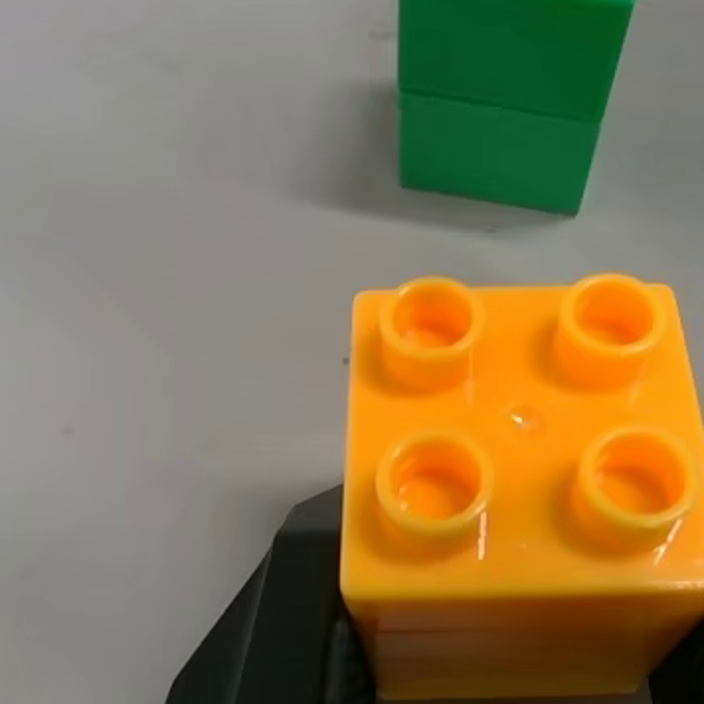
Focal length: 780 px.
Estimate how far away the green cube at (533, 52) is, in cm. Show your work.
True span ≈ 3.2 cm
Opposite edges: (400, 52), (619, 52)
Span in pixels = 619 - 400 = 219 px
Depth = focal length * true span / span in pixels = 780 * 3.2 / 219 = 11.4 cm
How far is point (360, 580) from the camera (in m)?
0.067
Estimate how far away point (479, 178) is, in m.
0.133
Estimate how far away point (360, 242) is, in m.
0.137
